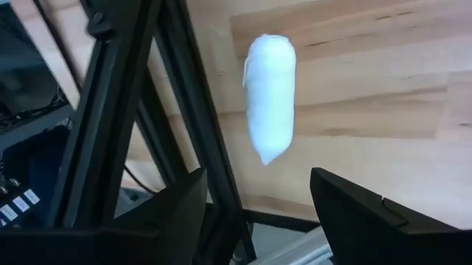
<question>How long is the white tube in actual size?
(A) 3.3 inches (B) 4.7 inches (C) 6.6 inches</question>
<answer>(A)</answer>
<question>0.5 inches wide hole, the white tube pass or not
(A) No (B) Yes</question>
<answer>(A)</answer>
